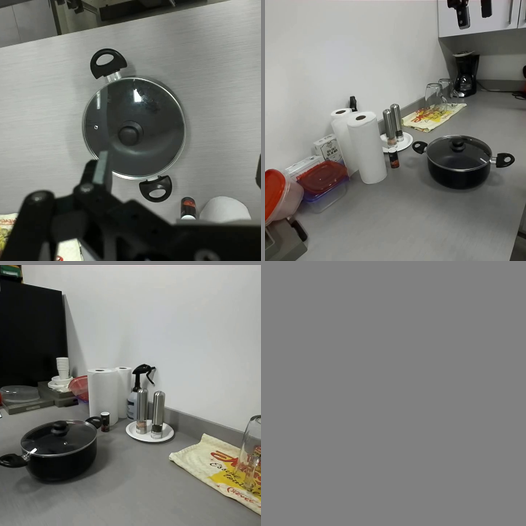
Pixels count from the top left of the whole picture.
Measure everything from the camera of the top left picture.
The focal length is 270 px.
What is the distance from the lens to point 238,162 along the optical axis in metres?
0.707

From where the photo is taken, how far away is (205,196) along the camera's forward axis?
29.73 inches

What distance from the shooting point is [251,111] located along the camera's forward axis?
662mm

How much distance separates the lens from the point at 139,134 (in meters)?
0.579

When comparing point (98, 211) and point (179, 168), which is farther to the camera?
point (179, 168)

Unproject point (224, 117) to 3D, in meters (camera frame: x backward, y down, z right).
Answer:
(-0.680, -0.033, 0.242)

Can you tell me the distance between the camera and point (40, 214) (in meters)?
0.098

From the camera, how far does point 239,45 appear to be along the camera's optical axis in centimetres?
62.4

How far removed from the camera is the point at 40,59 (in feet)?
2.436

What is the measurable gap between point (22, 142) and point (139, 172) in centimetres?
40.4

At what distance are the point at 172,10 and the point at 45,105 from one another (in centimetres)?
43.3

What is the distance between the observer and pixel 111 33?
680mm

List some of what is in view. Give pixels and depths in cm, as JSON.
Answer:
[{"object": "domed lid", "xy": [139, 112], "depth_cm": 62.1}]

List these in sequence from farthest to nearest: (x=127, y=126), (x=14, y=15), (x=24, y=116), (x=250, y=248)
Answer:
(x=14, y=15) → (x=24, y=116) → (x=127, y=126) → (x=250, y=248)

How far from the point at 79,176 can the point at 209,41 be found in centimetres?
53.7

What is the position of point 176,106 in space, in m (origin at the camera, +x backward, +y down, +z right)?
(-0.593, -0.054, 0.103)

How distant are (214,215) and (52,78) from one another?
0.570 metres

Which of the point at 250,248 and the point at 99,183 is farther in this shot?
the point at 99,183
